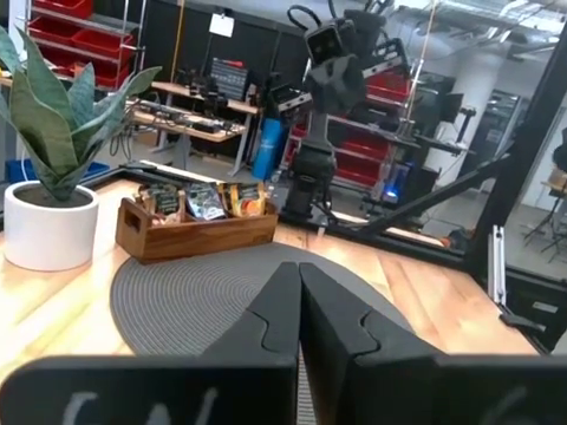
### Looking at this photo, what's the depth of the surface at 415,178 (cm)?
roughly 401.6 centimeters

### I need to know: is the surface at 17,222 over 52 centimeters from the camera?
no

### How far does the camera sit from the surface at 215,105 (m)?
roughly 4.279 meters

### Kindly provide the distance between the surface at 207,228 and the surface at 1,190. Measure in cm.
roughly 263.0 centimeters

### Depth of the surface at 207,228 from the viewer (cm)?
roughly 52.7 centimeters

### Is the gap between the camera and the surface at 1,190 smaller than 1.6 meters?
no

